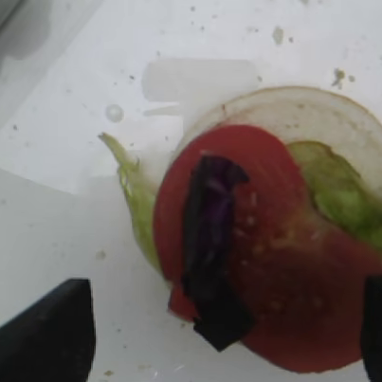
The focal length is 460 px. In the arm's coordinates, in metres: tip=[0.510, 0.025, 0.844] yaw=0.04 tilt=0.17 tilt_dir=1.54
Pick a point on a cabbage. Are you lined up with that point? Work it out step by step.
Cabbage: at (213, 247)
Where the gripper would land: (228, 283)
Offset right in the picture: about -0.004 m
Offset up in the picture: about 0.013 m
Picture right, in the arm's axes = (cos(yaw), sin(yaw)) = (cos(0.04), sin(0.04)) = (0.999, 0.040)
Picture up, in the arm's axes = (-sin(yaw), cos(yaw)) = (-0.040, 0.999)
Move = offset right * picture right + offset up * picture up = -0.004 * (0.999, 0.040) + 0.013 * (-0.040, 0.999) = (-0.005, 0.013) m
Target = tip + move = (0.510, 0.025) + (-0.005, 0.013) = (0.505, 0.038) m
Distance to move = sqrt((-0.005)^2 + 0.013^2) = 0.014 m
Lined up (within 0.02 m)? 0.014 < 0.02, so yes
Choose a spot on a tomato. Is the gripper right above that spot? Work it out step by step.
Tomato: at (276, 272)
Where the gripper would land: (228, 283)
Offset right in the picture: about 0.015 m
Offset up in the picture: about 0.002 m
Picture right, in the arm's axes = (cos(yaw), sin(yaw)) = (cos(0.04), sin(0.04)) = (0.999, 0.040)
Picture up, in the arm's axes = (-sin(yaw), cos(yaw)) = (-0.040, 0.999)
Move = offset right * picture right + offset up * picture up = 0.015 * (0.999, 0.040) + 0.002 * (-0.040, 0.999) = (0.015, 0.003) m
Target = tip + move = (0.510, 0.025) + (0.015, 0.003) = (0.525, 0.028) m
Distance to move = sqrt(0.015^2 + 0.003^2) = 0.015 m
Lined up (within 0.02 m)? 0.015 < 0.02, so yes
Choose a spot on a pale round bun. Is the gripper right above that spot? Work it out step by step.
Pale round bun: at (353, 139)
Where the gripper would land: (228, 283)
Offset right in the picture: about 0.041 m
Offset up in the picture: about 0.042 m
Picture right, in the arm's axes = (cos(yaw), sin(yaw)) = (cos(0.04), sin(0.04)) = (0.999, 0.040)
Picture up, in the arm's axes = (-sin(yaw), cos(yaw)) = (-0.040, 0.999)
Move = offset right * picture right + offset up * picture up = 0.041 * (0.999, 0.040) + 0.042 * (-0.040, 0.999) = (0.039, 0.044) m
Target = tip + move = (0.510, 0.025) + (0.039, 0.044) = (0.549, 0.069) m
Distance to move = sqrt(0.039^2 + 0.044^2) = 0.059 m
Lined up (within 0.02 m)? 0.059 >= 0.02, so no
